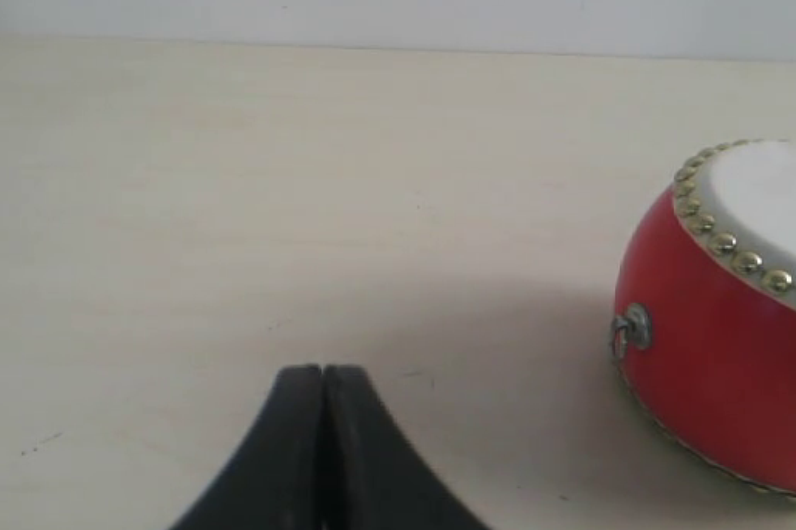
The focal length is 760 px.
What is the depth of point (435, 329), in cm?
38.2
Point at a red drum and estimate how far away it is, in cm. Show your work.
Location: (711, 334)
Endpoints: (712, 149), (712, 462)
Apparent span = 462 - 149 = 313 px
Physical span ≈ 12.7 cm
Depth = focal length × physical span / apparent span = 760 × 12.7 / 313 = 30.8 cm
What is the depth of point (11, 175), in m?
0.481
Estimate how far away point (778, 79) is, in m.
0.643
